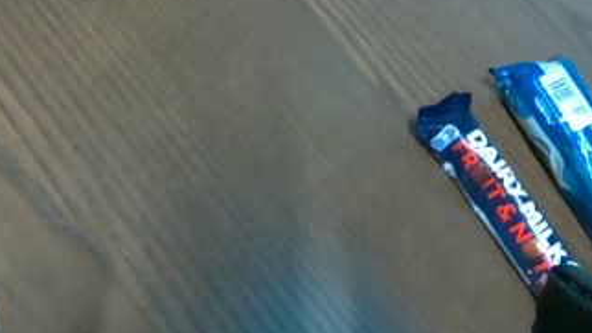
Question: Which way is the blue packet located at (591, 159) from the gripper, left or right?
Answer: Right

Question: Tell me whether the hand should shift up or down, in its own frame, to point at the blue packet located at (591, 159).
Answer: Down

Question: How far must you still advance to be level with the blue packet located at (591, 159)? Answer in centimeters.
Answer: ~20.9 centimeters

